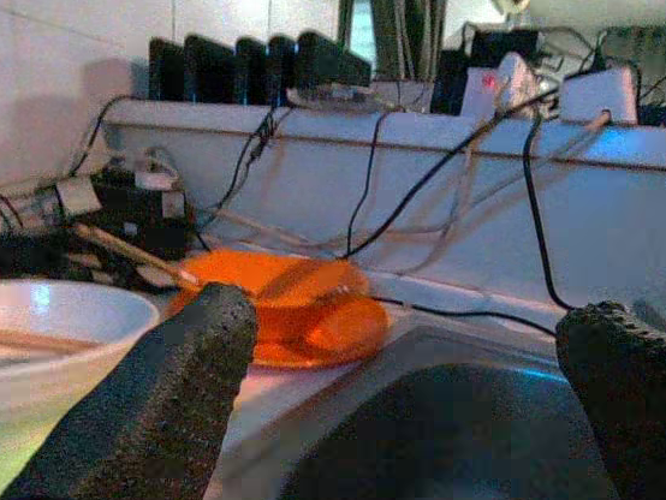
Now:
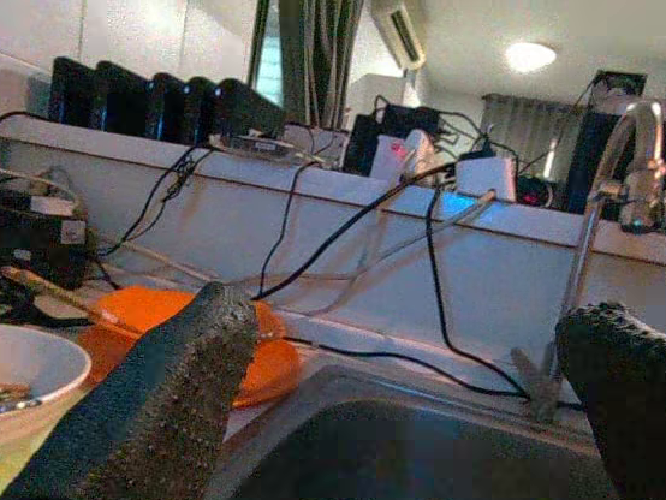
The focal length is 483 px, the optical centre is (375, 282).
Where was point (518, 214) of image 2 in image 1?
[640, 139]
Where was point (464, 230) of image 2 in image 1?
[571, 165]
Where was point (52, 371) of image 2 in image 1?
[128, 329]
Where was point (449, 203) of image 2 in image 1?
[550, 135]
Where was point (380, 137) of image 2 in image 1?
[469, 71]
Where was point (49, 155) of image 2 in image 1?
[152, 134]
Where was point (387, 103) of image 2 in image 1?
[476, 31]
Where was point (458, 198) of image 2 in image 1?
[562, 127]
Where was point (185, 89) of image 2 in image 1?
[266, 50]
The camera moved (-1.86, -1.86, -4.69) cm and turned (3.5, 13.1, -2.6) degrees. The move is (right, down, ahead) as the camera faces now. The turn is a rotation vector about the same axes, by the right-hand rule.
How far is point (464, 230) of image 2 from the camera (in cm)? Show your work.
Match in image 1: (571, 165)
Lens distortion: small
With the camera's turn undone = (571, 165) rotated by (-3.5, -13.1, 2.6) degrees = (454, 208)
Disparity in y = 208 - 230 = -22 px
Pixels from centre = 208 - 282 = -74 px
Depth = (focal length * move down - pixels from centre * move ahead) / disparity = (483 * (-1.86) - (-74) * (-4.69)) / (-22) = (-898.38 - 347.06) / (-22) = -1245.44 / (-22) = 56.6 cm
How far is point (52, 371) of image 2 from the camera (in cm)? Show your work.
Match in image 1: (128, 329)
Lens distortion: small
With the camera's turn undone = (128, 329) rotated by (-3.5, -13.1, 2.6) degrees = (-39, 353)
Disparity in x = -39 - 52 = -91 px
Pixels from centre = -39 - 375 = -414 px
Depth = (focal length * move right - pixels from centre * move ahead) / disparity = (483 * (-1.86) - (-414) * (-4.69)) / (-91) = (-898.38 - 1941.66) / (-91) = -2840.04 / (-91) = 31.2 cm
